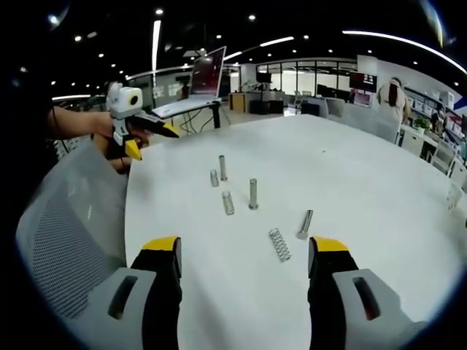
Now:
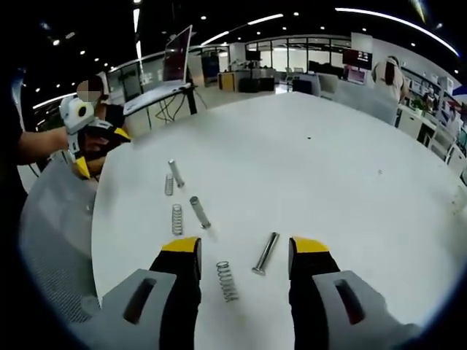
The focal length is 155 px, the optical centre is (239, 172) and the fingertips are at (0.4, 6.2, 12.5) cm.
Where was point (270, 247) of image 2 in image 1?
[308, 219]
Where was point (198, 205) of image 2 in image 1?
[254, 186]
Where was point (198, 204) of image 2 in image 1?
[255, 185]
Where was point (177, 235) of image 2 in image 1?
[229, 214]
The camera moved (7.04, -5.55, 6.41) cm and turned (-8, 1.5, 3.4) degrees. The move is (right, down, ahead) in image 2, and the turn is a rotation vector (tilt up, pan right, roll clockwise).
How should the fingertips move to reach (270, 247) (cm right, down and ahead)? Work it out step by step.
Same point in image 1: (308, 219)
Lens distortion: small
With the camera's turn undone = (308, 219) rotated by (8, -1.5, -3.4) degrees = (303, 192)
Parallax in y = 192 - 247 = -55 px
Pixels from centre = 192 - 172 = 20 px
Depth = (focal length * move down - pixels from centre * move ahead) / parallax = (155 * (-5.55) - 20 * 6.41) / (-55) = (-860.25 - 128.2) / (-55) = -988.45 / (-55) = 18.0 cm
Right of the camera: about 4.0 cm
Down from the camera: about 9.5 cm
Offset = (right, down, depth) - fingertips = (4.0, 9.5, 18.0) - (0.4, 6.2, 12.5) = (3.6, 3.3, 5.5) cm
Between the fingers? no
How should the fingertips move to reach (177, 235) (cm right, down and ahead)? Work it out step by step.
Same point in image 1: (229, 214)
Lens distortion: too large to triangulate
Depth: about 20.2 cm
Right of the camera: about -9.1 cm
Down from the camera: about 9.2 cm
Offset = (right, down, depth) - fingertips = (-9.1, 9.2, 20.2) - (0.4, 6.2, 12.5) = (-9.5, 3.0, 7.7) cm
Between the fingers? no
